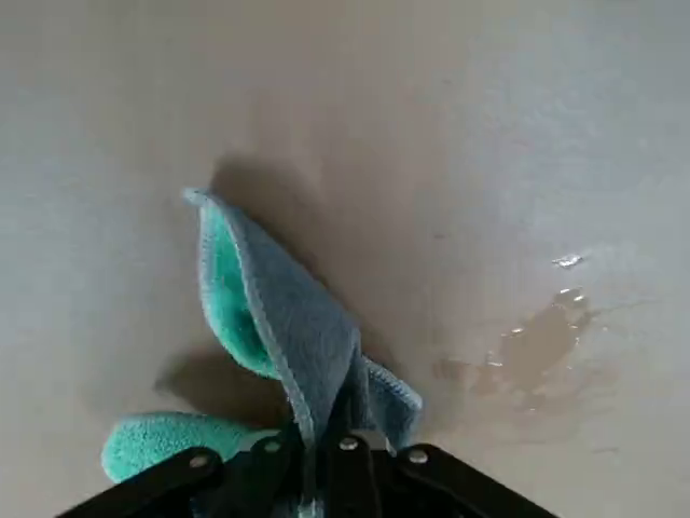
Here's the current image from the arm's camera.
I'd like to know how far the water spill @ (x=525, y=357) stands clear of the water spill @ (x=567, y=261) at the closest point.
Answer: 0.010 m
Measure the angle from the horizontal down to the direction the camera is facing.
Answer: 64 deg
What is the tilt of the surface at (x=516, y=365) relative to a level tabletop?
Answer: 0 deg
